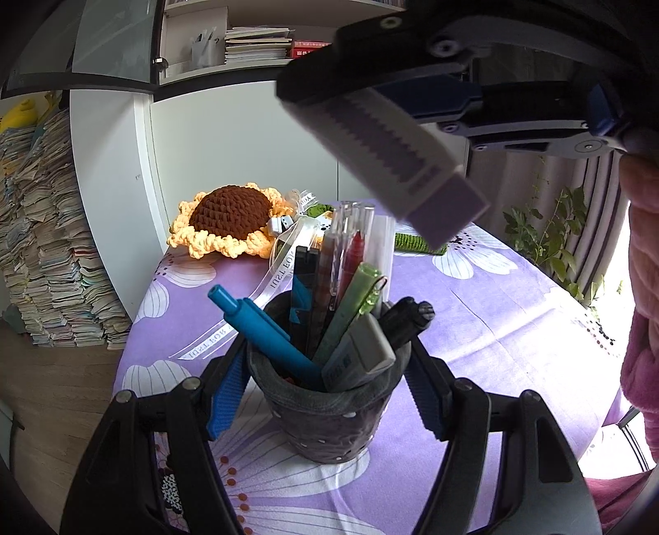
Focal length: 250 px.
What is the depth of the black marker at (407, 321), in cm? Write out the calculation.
Actual size: about 1.3 cm
Endpoints: (393, 304), (418, 335)
Size in pixels = sqrt((418 - 393)^2 + (335 - 304)^2) = 40 px
Depth = focal length * actual size / size in pixels = 250 * 1.3 / 40 = 8.1 cm
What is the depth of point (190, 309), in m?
0.26
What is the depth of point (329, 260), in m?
0.10
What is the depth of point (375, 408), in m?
0.09
